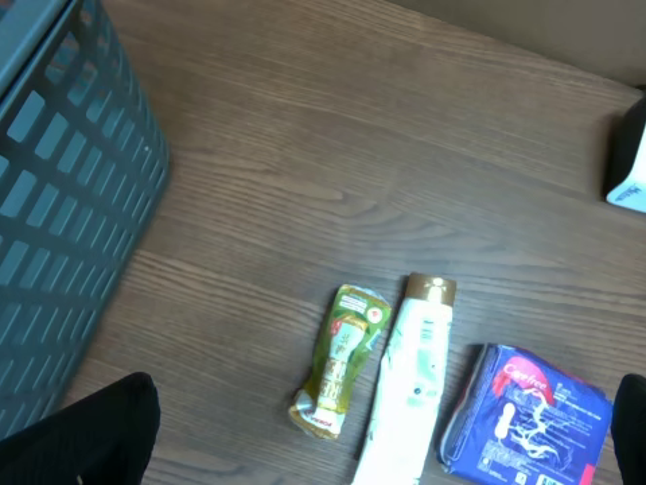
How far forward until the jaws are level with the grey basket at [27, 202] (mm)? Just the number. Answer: 155
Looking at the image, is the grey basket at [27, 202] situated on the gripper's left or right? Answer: left
